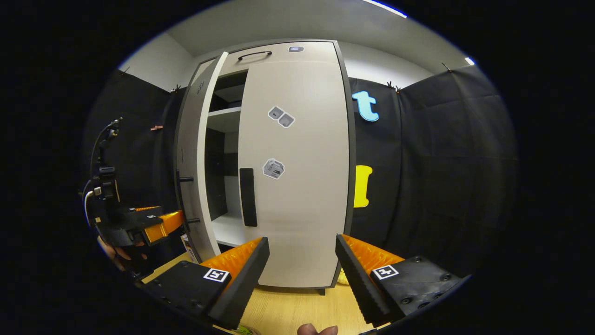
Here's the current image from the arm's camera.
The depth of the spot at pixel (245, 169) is 0.290 m.
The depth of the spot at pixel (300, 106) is 0.309 m.
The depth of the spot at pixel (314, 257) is 0.337 m.
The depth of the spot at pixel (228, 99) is 0.591 m.
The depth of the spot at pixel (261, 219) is 0.320 m.
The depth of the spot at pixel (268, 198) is 0.317 m.
